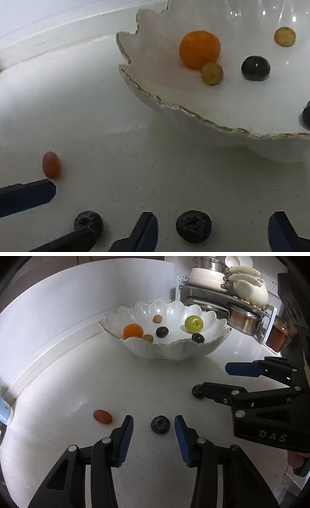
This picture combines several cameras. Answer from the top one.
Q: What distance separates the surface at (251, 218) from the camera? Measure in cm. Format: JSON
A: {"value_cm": 14.7}
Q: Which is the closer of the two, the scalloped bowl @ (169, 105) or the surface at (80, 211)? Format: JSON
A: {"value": "scalloped bowl @ (169, 105)"}
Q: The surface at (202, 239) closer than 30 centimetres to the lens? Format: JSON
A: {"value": true}
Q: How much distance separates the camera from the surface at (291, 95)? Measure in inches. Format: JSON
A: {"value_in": 8.3}
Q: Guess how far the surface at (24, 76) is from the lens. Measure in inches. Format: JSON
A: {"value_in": 14.7}
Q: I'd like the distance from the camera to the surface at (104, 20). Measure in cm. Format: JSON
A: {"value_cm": 38.1}
